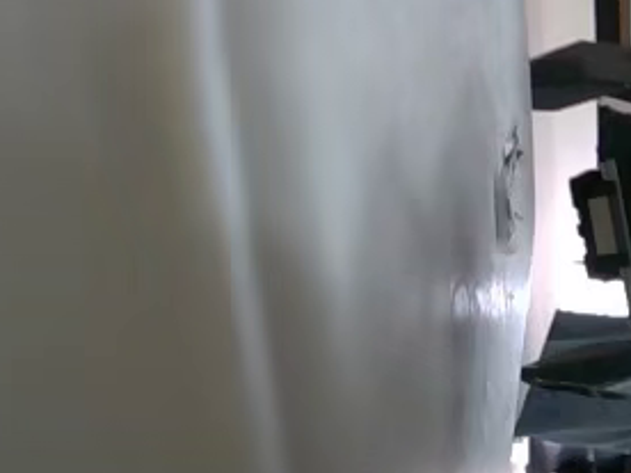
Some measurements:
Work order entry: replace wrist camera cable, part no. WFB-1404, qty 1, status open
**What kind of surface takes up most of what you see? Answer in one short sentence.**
It is a smooth, slightly shiny grey surface with soft streaks of light and shadow.

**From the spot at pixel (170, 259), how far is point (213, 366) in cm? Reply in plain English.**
From the spot at pixel (170, 259) to point (213, 366) it is 0.9 centimeters.

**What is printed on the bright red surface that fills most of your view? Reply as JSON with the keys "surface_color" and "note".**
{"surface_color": "grey", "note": "The large surface is grey, not bright red, and no print can be made out on it."}

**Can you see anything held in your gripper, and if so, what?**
Nothing that can be seen

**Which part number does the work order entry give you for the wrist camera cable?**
WFB-1404

